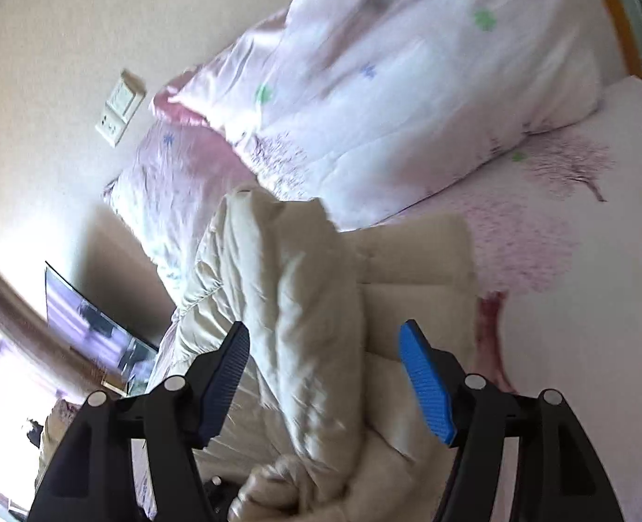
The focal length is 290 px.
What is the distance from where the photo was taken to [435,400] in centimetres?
7.4

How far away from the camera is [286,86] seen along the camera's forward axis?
0.835 ft

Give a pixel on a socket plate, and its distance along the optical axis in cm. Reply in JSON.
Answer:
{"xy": [117, 112], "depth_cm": 45.8}

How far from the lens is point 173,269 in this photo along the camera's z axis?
0.540 m

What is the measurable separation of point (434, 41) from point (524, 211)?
0.612 feet

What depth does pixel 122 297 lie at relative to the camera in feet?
3.042

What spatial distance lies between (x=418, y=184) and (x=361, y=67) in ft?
0.507

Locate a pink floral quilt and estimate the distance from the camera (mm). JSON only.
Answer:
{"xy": [420, 81], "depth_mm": 222}

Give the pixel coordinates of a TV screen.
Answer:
(88, 319)

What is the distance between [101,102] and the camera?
0.431m

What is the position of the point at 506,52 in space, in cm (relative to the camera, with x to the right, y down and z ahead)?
(17.0, -19.2, 17.0)

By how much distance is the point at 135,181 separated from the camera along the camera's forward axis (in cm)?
42.0

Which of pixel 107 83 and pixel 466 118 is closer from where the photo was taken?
pixel 466 118

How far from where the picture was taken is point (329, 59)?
0.220m

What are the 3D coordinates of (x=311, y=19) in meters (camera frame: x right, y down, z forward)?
(-0.009, -0.203, 0.180)

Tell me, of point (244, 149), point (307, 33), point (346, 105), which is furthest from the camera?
point (244, 149)

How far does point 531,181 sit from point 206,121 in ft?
1.451

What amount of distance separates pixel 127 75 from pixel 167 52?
0.112 metres

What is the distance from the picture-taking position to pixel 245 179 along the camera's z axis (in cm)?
42.5

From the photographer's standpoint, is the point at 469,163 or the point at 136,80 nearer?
the point at 469,163

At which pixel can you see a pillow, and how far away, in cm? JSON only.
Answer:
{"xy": [171, 176], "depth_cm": 40.8}
